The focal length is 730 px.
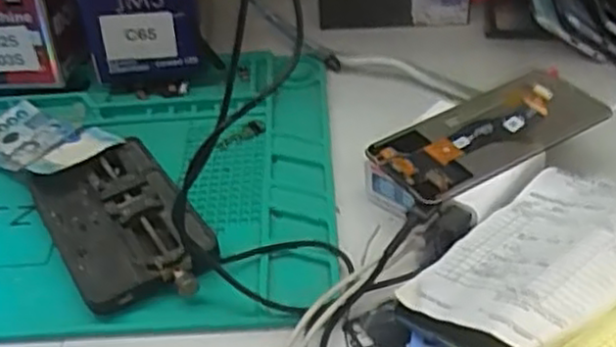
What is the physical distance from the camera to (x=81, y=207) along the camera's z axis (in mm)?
507

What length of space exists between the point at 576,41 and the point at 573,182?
0.618 ft

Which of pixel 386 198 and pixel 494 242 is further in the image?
pixel 386 198

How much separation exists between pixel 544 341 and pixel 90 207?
0.309 meters

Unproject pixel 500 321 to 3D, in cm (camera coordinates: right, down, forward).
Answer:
(9.4, 7.2, 36.0)

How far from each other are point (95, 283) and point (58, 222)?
7.1cm

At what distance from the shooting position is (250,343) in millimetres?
424

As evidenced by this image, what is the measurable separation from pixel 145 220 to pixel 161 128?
139 millimetres

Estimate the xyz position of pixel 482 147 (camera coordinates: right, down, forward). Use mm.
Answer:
(114, -17, 484)

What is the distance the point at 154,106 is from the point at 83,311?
212mm

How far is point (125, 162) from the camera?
21.23 inches

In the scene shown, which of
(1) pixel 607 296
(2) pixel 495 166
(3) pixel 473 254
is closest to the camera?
(1) pixel 607 296

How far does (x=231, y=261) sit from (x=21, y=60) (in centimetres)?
28.9

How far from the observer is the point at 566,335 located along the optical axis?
35.1 centimetres

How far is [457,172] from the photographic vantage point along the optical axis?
0.468 metres

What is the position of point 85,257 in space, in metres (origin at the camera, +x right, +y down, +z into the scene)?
(-0.143, 0.054, 0.469)

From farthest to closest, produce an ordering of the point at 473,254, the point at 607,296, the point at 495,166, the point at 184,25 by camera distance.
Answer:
the point at 184,25
the point at 495,166
the point at 473,254
the point at 607,296

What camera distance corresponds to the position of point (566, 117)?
19.01 inches

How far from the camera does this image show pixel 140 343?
427 mm

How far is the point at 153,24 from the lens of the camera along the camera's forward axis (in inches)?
23.26

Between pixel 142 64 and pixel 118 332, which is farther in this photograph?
pixel 142 64

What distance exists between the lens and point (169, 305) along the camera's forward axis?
444 mm

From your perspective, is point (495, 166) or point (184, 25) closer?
point (495, 166)
